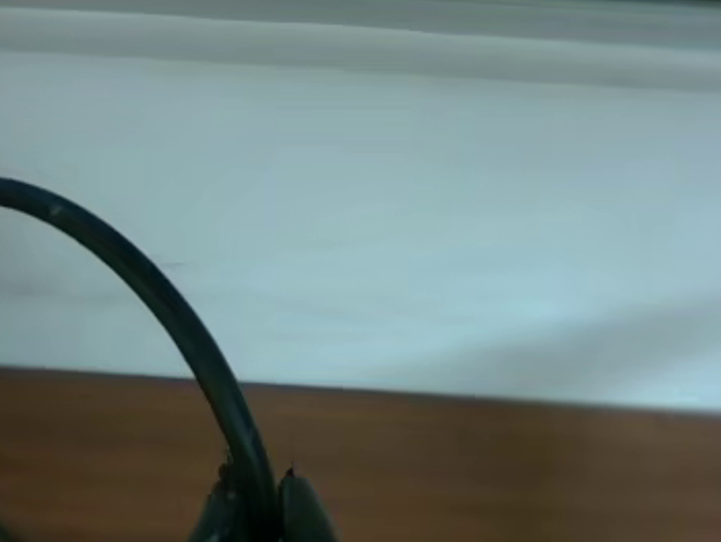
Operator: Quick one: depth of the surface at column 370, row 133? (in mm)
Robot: Around 445 millimeters.
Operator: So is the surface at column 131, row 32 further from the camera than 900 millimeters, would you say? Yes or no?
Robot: No.
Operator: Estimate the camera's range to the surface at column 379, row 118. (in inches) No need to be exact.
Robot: Around 17 inches.
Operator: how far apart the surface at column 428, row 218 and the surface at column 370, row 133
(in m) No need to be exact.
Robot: Around 0.09 meters.
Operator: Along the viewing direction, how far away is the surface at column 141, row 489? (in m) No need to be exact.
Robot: Around 0.57 meters.
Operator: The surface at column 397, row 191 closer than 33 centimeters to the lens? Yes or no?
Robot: No.
